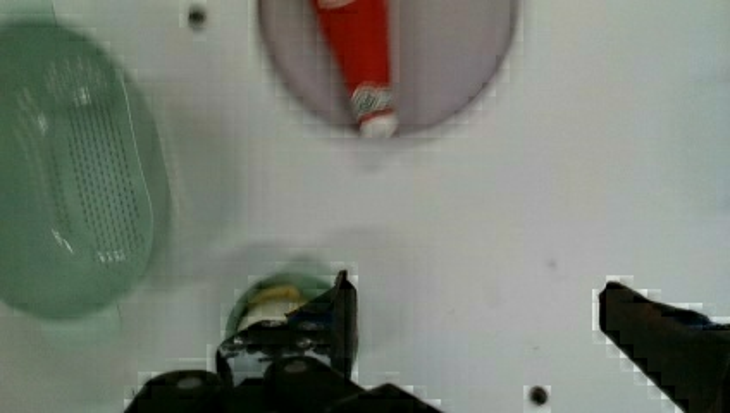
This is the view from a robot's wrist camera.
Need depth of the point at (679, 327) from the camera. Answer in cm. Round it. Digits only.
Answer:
13
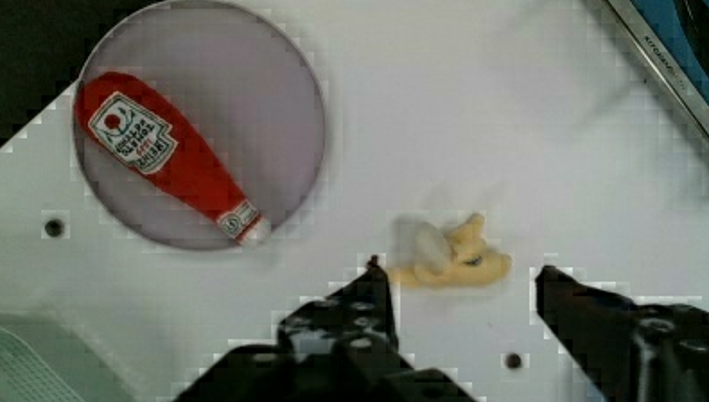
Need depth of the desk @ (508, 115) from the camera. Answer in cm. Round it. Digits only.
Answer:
56
